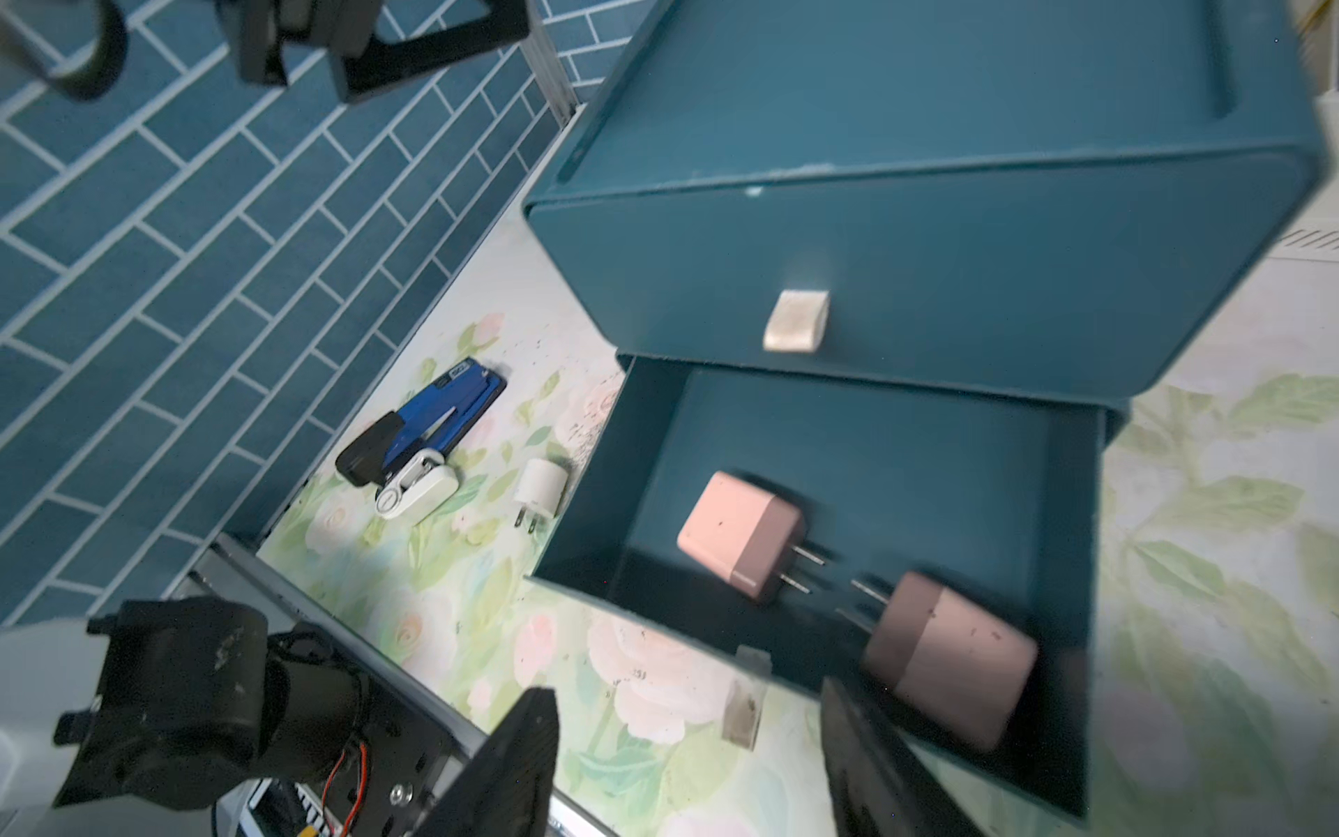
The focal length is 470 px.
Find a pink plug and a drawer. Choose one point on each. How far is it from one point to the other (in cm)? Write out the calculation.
Pink plug: pixel (741, 533), depth ≈ 20.7 cm
Drawer: pixel (941, 483), depth ≈ 21.3 cm
Difference in the image plane ≈ 9.4 cm
Depth difference = 21.3 - 20.7 = 0.6 cm
Straight-line distance = √(difference in the image plane² + depth difference²) = √(9.4² + 0.6²) = 9.4 cm
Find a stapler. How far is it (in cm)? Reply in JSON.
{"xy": [397, 451], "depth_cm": 42.4}
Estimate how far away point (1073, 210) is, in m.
0.099
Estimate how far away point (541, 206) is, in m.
0.156
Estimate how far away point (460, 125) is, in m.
0.646
